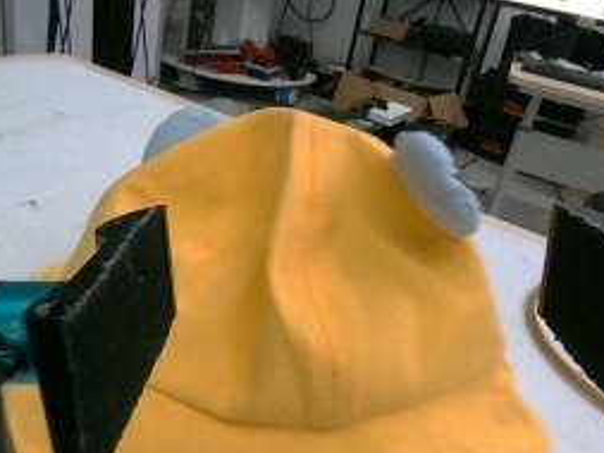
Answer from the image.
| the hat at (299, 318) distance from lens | 0.17 m |
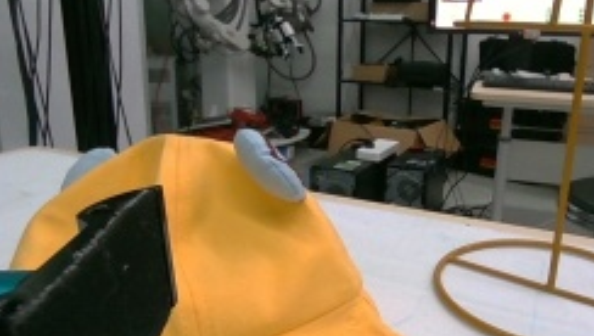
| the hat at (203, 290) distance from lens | 0.24 m |
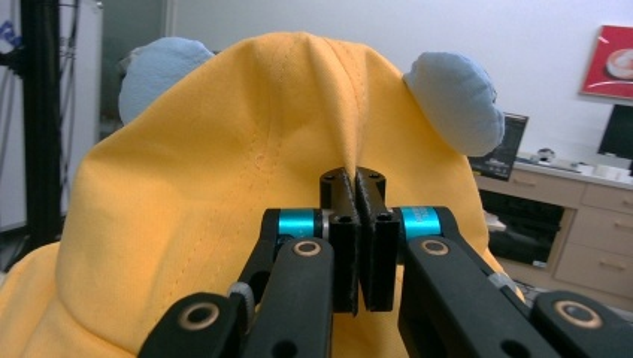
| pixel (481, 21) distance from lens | 2.60 m |
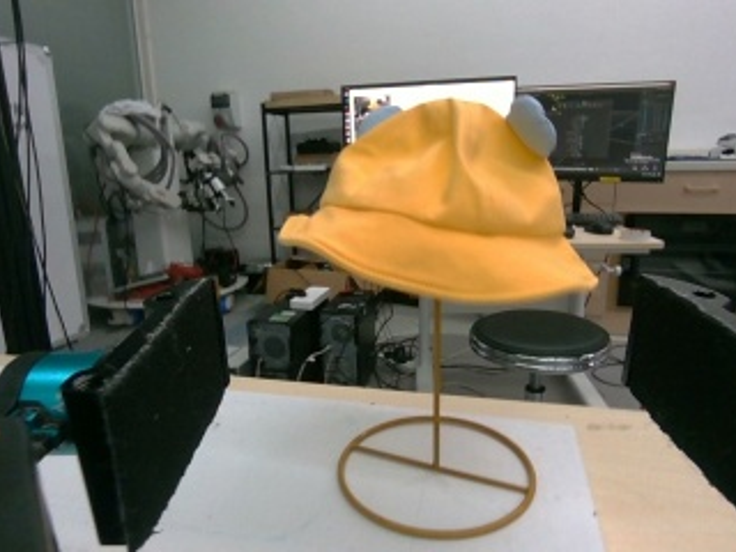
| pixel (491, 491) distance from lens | 0.38 m |
